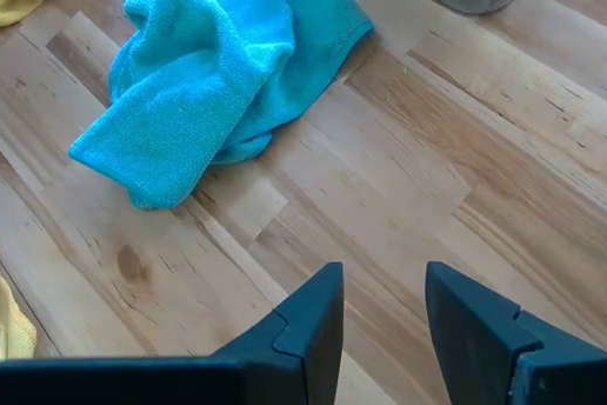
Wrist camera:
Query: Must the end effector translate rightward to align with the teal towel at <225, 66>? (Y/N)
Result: N
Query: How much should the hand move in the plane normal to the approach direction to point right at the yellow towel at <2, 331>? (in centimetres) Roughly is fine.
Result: Shift 25 centimetres left and 11 centimetres down.
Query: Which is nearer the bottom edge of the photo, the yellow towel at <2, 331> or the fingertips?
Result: The yellow towel at <2, 331> is nearer the bottom of the photo than the fingertips.
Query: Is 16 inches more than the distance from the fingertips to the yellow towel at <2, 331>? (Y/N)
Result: Y
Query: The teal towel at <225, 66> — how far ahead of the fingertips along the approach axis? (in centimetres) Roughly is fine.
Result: Still 16 centimetres.
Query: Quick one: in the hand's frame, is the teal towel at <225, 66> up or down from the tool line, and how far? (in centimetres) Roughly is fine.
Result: Move the gripper 6 centimetres up.
